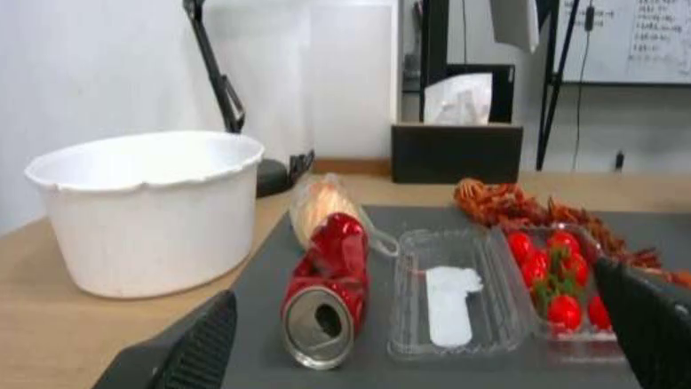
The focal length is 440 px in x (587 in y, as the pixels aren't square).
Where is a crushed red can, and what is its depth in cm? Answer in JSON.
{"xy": [324, 303], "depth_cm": 31.4}
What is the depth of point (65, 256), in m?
0.428
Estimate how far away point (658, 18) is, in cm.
249.6
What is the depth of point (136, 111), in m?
0.928
